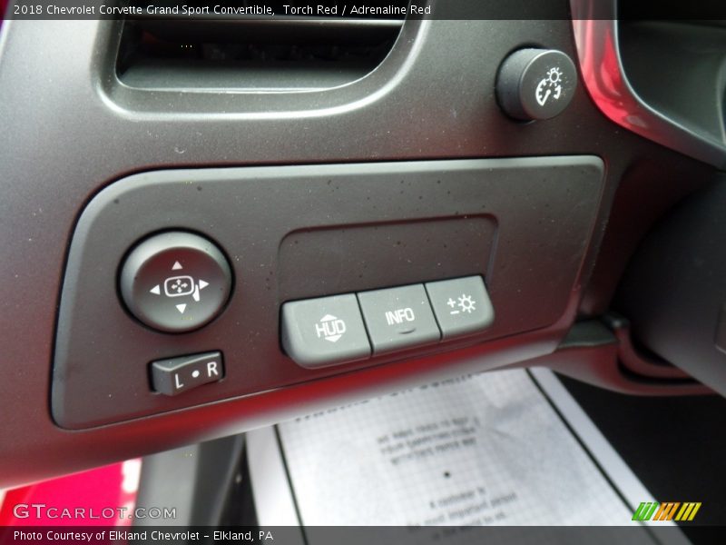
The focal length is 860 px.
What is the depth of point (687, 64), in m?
0.324
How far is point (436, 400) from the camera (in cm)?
42.8
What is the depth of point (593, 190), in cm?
30.4
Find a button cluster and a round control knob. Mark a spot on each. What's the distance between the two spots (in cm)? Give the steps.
Button cluster: at (383, 320), depth ≈ 28.1 cm
Round control knob: at (175, 282), depth ≈ 25.7 cm
Difference in the image plane ≈ 6.4 cm
Depth difference = 28.1 − 25.7 = 2.4 cm
Total distance = √(difference in the image plane² + depth difference²) = √(6.4² + 2.4²) = 6.8 cm
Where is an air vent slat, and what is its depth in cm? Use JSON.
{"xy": [252, 52], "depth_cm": 29.8}
